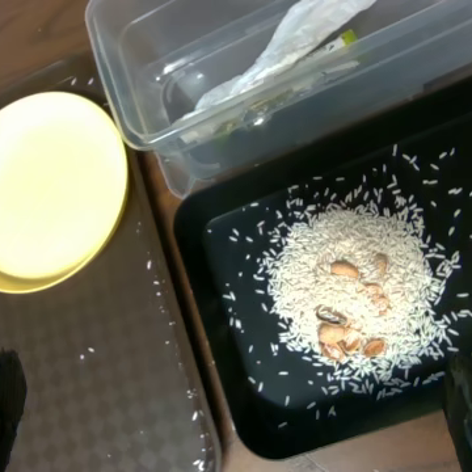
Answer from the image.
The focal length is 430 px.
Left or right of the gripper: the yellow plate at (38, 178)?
left
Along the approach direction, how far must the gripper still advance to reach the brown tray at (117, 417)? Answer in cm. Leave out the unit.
16.6
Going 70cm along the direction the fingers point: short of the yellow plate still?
no
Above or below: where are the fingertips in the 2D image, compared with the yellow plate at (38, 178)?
below
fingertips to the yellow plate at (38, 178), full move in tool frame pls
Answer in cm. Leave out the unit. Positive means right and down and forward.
(-17.7, 4.5, 30.4)
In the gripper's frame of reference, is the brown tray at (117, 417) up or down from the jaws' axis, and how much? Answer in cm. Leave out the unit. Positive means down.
19.3
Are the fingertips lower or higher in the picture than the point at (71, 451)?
higher
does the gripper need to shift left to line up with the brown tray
yes
